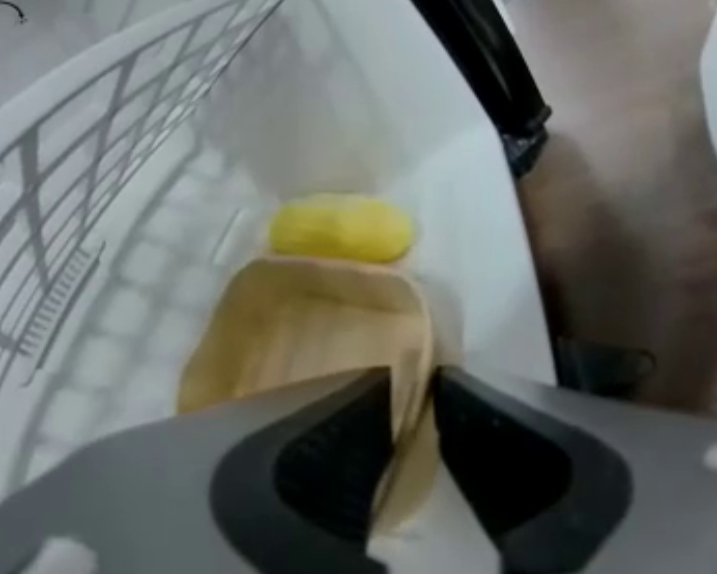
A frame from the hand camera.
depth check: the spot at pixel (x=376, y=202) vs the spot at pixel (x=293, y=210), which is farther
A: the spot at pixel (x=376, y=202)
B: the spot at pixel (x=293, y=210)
B
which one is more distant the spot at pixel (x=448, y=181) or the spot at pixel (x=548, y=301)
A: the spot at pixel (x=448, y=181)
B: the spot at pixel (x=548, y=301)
A
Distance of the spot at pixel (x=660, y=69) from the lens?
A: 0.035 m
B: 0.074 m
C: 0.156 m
C
